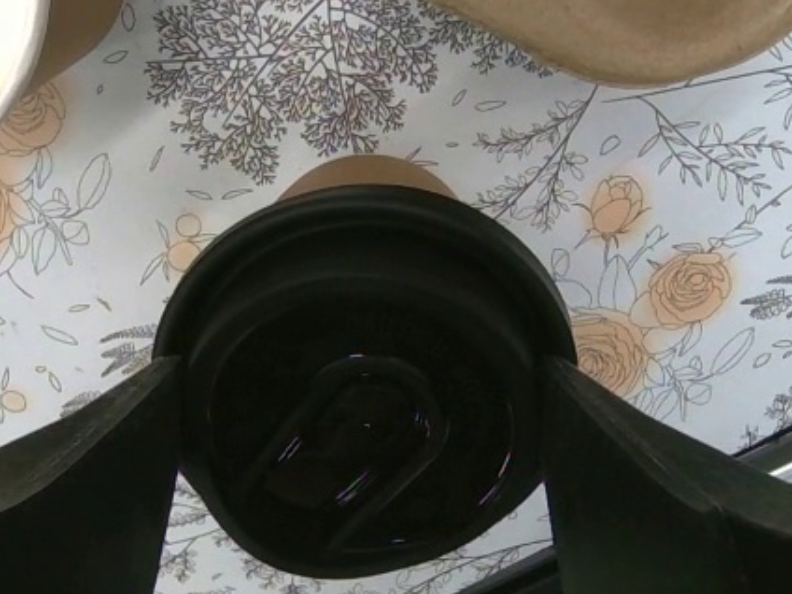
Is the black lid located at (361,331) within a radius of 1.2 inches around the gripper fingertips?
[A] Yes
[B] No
[A]
